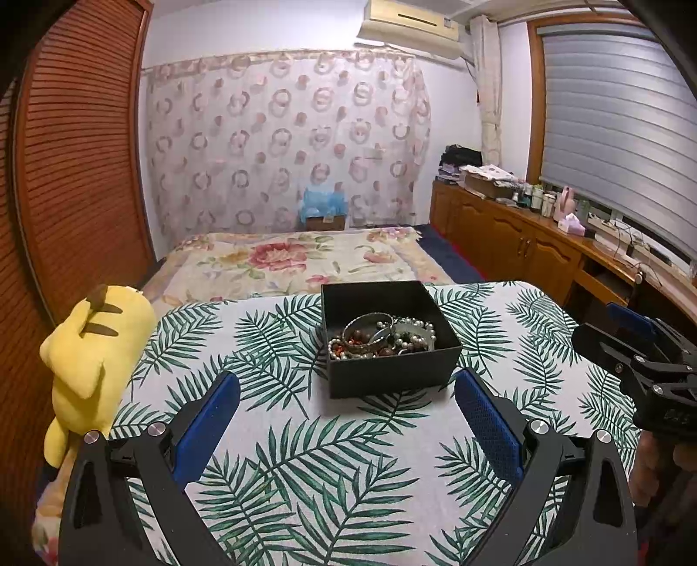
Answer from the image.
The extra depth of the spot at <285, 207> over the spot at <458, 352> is 1792mm.
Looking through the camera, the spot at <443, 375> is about 255mm away.
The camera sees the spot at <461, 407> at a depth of 103mm.
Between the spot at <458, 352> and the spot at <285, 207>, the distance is 2043mm.
